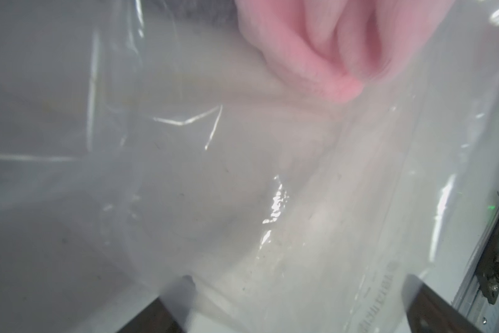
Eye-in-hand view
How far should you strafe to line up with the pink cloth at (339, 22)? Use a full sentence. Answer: The lateral move that lines the hand up with the pink cloth at (339, 22) is 1.1 in to the right.
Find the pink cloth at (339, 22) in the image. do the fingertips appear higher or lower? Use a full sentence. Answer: In the image, the fingertips appear lower than the pink cloth at (339, 22).
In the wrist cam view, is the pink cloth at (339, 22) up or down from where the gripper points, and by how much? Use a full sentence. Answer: The vertical component of the pink cloth at (339, 22)'s offset from the gripper axis, in the wrist image, is 3.8 in up.
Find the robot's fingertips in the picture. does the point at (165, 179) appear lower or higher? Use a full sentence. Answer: The point at (165, 179) is higher in the picture.
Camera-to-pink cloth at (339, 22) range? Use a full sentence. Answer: From the lens, the pink cloth at (339, 22) is about 4.0 in away.
